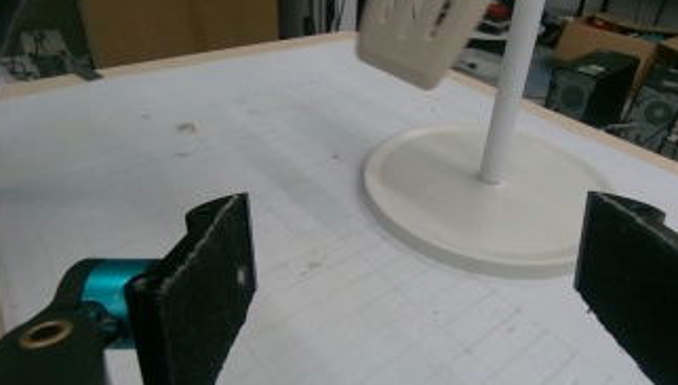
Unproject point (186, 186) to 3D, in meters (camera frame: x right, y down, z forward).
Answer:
(-0.122, -0.005, 0.376)

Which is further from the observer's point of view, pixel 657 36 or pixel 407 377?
pixel 657 36

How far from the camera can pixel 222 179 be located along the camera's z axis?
384 mm

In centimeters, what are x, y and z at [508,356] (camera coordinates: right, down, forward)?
(9.2, 8.9, 24.0)

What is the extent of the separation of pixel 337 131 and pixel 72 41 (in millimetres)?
1890

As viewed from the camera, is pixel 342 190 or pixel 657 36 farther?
pixel 657 36

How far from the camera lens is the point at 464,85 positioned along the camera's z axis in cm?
58.0

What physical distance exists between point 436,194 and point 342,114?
18.5 cm

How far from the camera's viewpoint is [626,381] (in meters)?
0.226

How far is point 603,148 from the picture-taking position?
1.460 ft

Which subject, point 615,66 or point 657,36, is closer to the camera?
point 615,66

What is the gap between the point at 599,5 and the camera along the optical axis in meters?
3.026

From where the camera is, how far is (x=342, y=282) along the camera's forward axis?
0.939 feet

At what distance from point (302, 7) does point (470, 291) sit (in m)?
2.495

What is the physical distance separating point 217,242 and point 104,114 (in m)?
0.465

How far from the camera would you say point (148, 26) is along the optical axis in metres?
1.931

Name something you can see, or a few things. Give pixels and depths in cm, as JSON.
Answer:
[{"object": "white mat", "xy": [344, 299], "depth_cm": 27.4}]

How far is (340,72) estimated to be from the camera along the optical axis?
0.607 m
